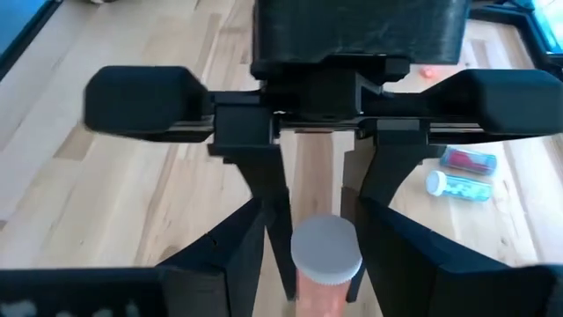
end effector lateral offset to the white cap located at (325, 247) (mm) = 4 right
Own-frame vertical fingertip shift toward the white cap located at (325, 247) = down
